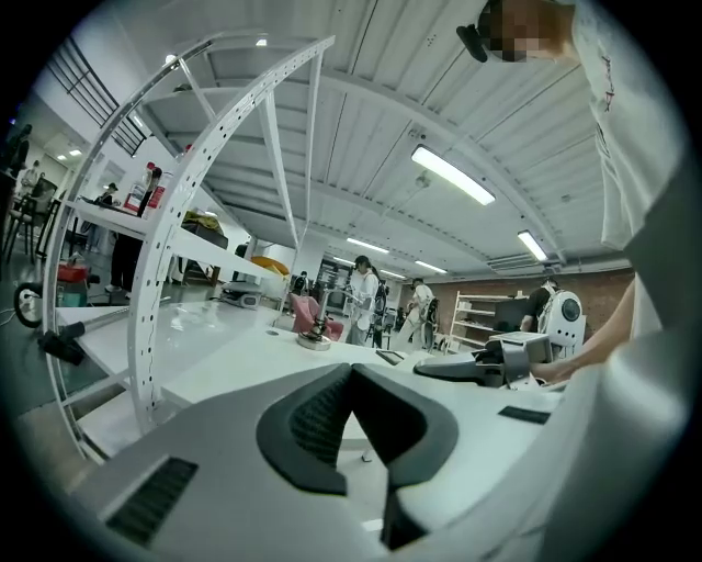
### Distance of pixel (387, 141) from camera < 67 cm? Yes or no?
no

